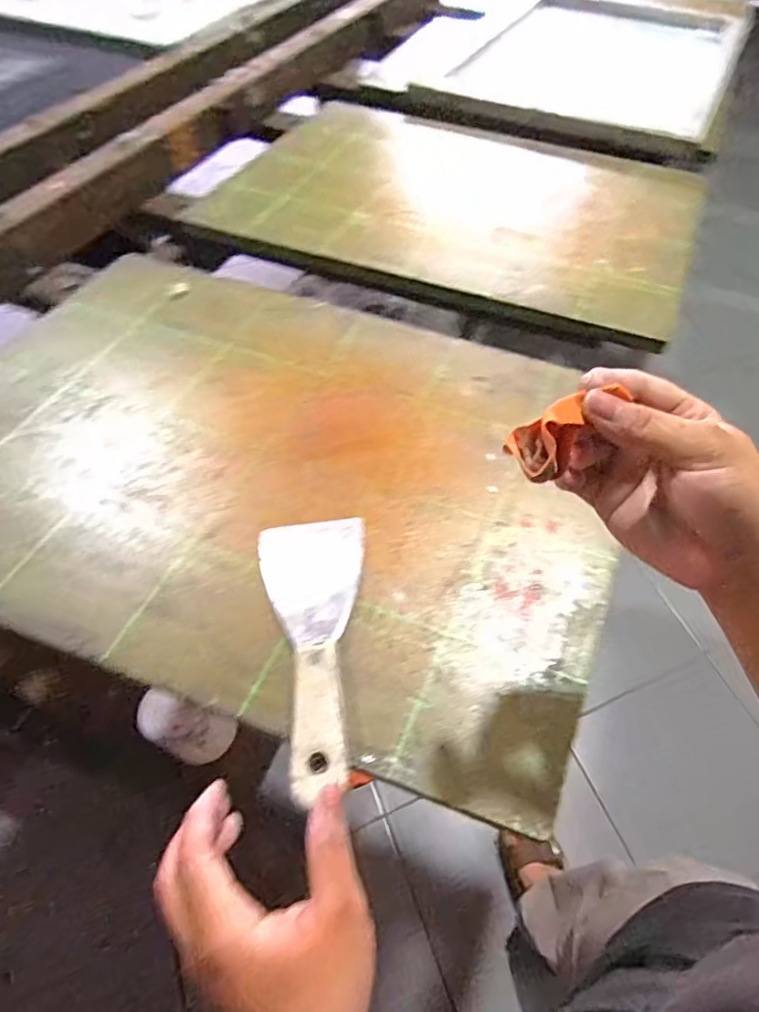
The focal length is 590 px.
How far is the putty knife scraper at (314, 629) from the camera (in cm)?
38.8
